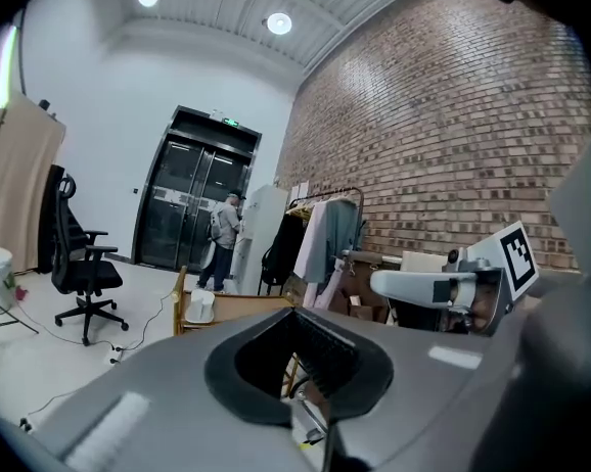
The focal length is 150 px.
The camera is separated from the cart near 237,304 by 76 cm.
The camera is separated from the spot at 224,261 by 210 cm.
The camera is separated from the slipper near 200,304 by 56 cm.
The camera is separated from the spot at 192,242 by 275 cm.
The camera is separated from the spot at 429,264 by 38 cm.
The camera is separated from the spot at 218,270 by 209 cm.
